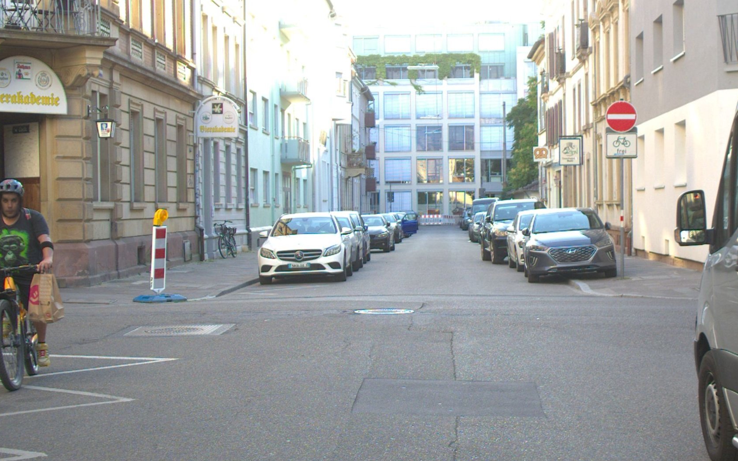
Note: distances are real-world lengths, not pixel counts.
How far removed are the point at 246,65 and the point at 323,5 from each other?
26.2 meters

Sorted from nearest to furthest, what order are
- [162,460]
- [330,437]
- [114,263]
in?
[162,460]
[330,437]
[114,263]

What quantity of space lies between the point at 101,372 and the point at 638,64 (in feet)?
102

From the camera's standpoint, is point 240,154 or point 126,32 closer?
point 126,32

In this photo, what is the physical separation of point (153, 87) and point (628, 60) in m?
17.0

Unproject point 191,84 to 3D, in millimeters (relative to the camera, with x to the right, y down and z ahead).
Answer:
(-4344, -3554, 37020)

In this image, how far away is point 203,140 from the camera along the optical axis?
133 ft

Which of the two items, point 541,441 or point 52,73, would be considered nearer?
point 541,441

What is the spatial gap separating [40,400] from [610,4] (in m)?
41.2

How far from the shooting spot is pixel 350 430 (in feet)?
32.3

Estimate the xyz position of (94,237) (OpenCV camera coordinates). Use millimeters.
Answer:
(-5075, 138, 27931)

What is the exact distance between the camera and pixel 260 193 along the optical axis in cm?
5161

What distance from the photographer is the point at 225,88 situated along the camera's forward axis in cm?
4364

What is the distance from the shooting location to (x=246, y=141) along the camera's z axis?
1926 inches

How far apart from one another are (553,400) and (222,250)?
3213 centimetres

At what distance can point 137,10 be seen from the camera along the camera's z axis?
32.4 meters

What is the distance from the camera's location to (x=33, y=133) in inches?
1113

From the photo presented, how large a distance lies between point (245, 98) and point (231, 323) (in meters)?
30.4

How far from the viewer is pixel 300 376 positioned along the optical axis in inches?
505

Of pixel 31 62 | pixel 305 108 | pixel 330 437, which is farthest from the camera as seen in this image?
pixel 305 108

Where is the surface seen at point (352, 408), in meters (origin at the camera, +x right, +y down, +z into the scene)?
(-0.12, 1.29, 11.01)

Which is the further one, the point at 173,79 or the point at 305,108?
the point at 305,108

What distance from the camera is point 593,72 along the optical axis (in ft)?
188
